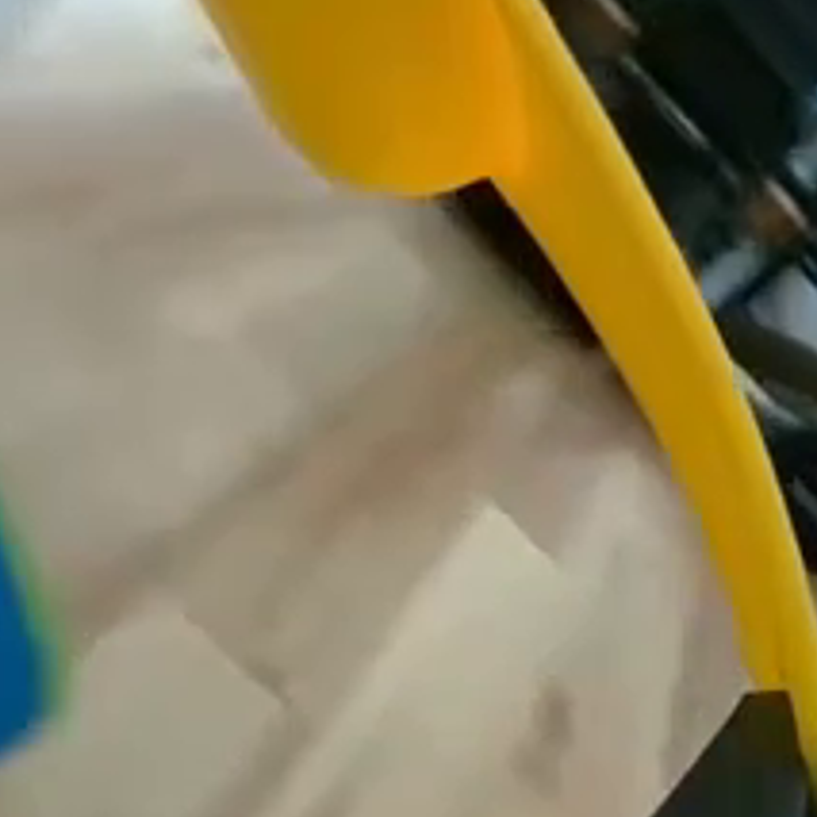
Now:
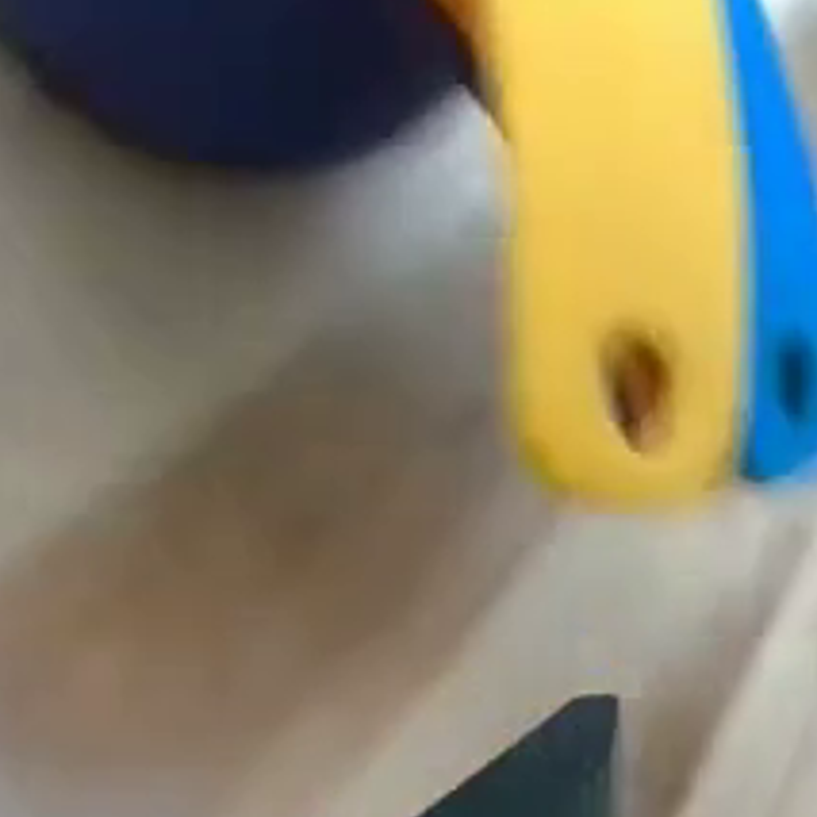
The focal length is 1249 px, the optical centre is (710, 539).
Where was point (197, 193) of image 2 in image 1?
out of view
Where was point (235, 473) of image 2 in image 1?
out of view
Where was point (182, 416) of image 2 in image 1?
out of view
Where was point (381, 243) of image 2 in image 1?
out of view
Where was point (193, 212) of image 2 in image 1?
out of view
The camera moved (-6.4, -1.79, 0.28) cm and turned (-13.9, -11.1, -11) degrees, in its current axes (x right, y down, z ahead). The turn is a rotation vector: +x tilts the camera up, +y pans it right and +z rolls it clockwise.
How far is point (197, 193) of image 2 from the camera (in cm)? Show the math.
Same point in image 1: out of view, so can't triangulate
Depth ~ 16.4 cm
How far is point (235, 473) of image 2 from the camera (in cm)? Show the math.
Same point in image 1: out of view, so can't triangulate
Depth ~ 15.3 cm
